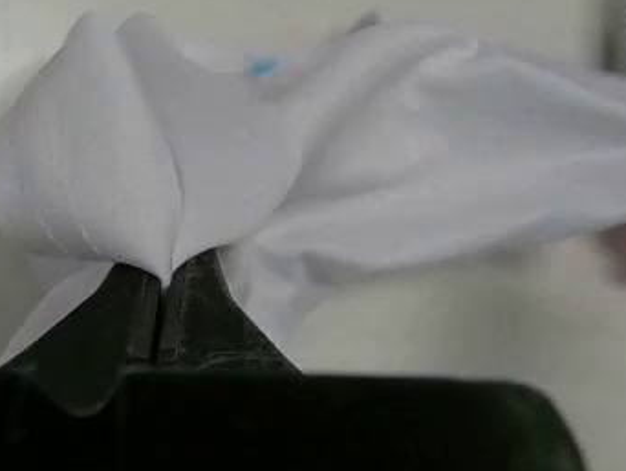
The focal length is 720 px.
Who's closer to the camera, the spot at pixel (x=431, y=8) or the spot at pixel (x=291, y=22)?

The spot at pixel (x=291, y=22).

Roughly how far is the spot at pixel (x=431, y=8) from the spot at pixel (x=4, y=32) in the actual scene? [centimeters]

34.0 centimeters.

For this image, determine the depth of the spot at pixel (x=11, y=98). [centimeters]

34.2 centimeters.

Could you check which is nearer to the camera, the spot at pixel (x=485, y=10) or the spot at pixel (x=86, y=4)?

The spot at pixel (x=86, y=4).

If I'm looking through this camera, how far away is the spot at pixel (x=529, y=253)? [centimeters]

62.8 centimeters.

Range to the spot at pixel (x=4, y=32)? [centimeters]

34.0 centimeters.

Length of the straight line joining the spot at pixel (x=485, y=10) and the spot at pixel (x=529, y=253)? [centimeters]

20.4 centimeters.

